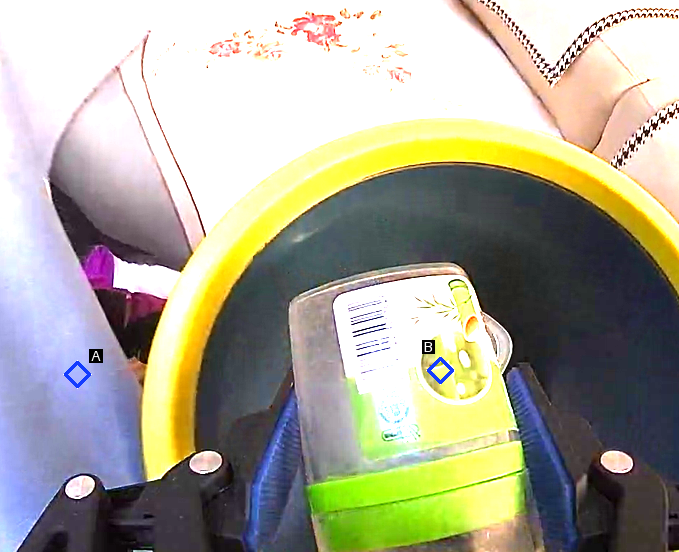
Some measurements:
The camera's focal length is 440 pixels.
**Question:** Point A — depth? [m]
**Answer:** around 0.138 m

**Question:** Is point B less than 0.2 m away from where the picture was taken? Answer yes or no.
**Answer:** yes

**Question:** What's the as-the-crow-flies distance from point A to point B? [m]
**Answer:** around 0.129 m

